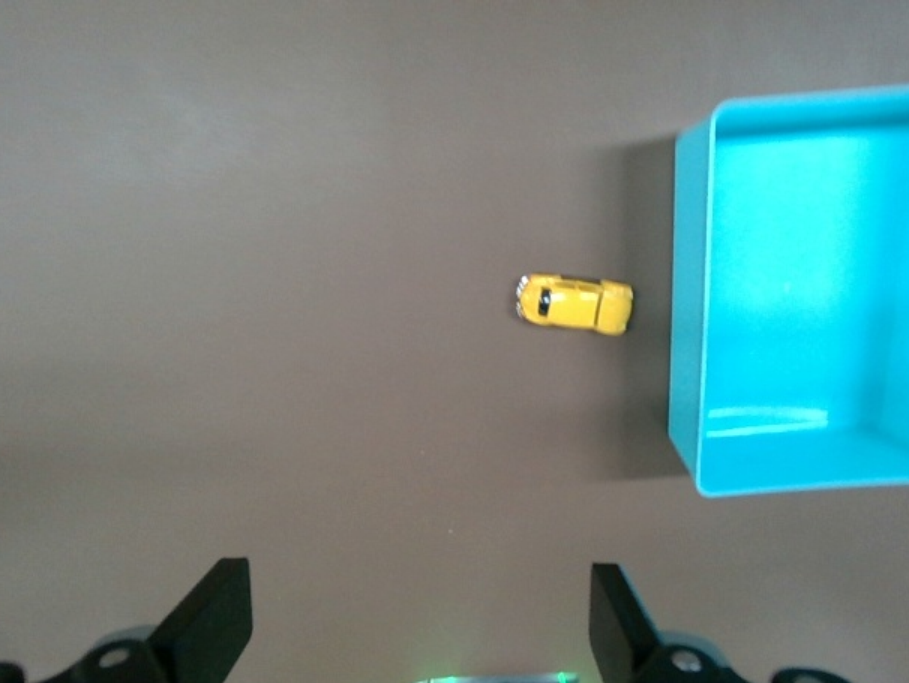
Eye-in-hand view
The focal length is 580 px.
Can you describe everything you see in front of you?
A small yellow toy car sits on a plain grey-brown surface, just left of a bright blue open container that is cut off by the right edge of the view. The container casts a shadow toward the car. Two dark gripper fingers show at the bottom, with a greenish glow between them.
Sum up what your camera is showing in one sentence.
A yellow toy car lies beside an empty blue bin on a grey-brown surface, with my two black gripper fingers at the bottom of the view.
please estimate depth for the car located at (576,300)
Give it in inches.
20.9 inches.
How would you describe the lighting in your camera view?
Dim and soft, with gentle shadows.
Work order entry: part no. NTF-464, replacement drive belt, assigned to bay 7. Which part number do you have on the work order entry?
The part number on the work order is NTF-464.
How do I reposition the tool tip sideways and up or down so it's aimed at the car located at (576,300)? Give it in inches.
The move is 4.6 inches to the right and 2.9 inches up.
